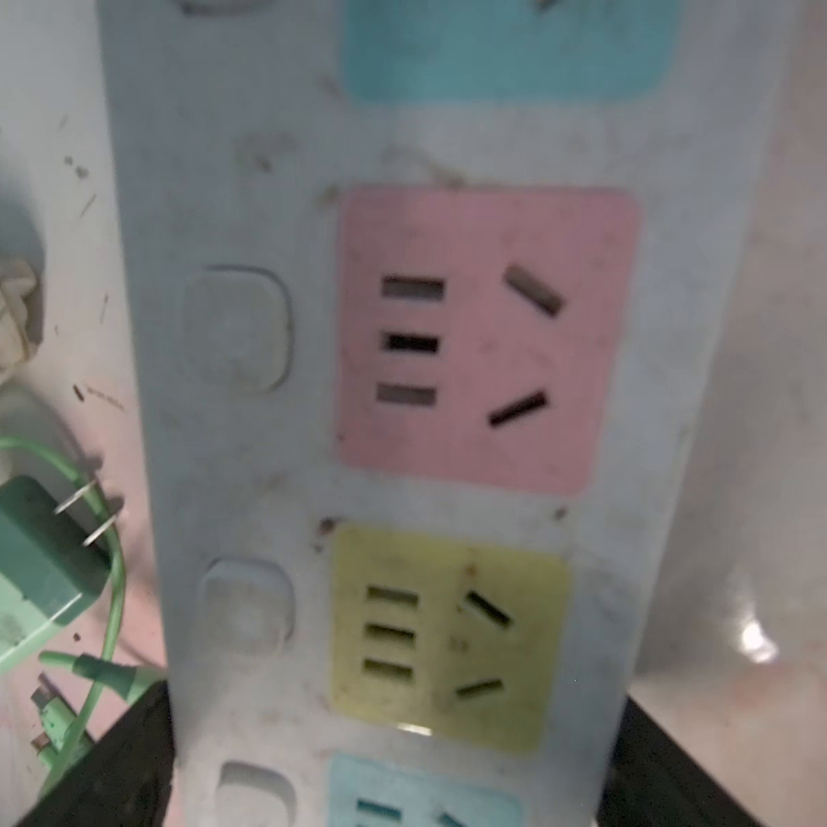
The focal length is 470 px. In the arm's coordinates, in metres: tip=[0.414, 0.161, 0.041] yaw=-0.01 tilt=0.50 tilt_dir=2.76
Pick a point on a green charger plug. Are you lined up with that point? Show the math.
Green charger plug: pixel (5, 575)
Where the gripper would land: (367, 700)
Gap right in the image ≈ -0.112 m
Gap up in the image ≈ 0.000 m
Image right, in the arm's axes = (cos(yaw), sin(yaw)) = (cos(-0.01), sin(-0.01)) = (1.000, -0.010)
Image up, in the arm's axes = (-sin(yaw), cos(yaw)) = (0.010, 1.000)
Move = gap right × image right + gap up × image up = -0.112 × (1.000, -0.010) + 0.000 × (0.010, 1.000) = (-0.112, 0.001) m
Goal = tip + move = (0.414, 0.161) + (-0.112, 0.001) = (0.302, 0.162) m
Length of the move = √((-0.112)² + 0.001²) = 0.112 m
Lined up (within 0.02 m)? 0.112 ≥ 0.02, so no
